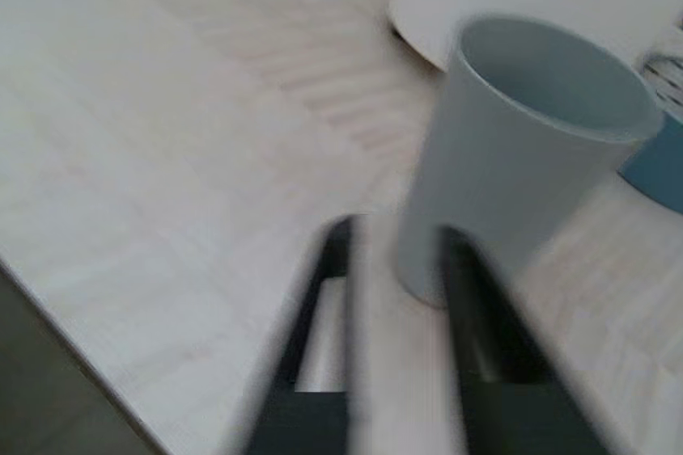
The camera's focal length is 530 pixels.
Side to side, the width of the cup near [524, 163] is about 7 cm.
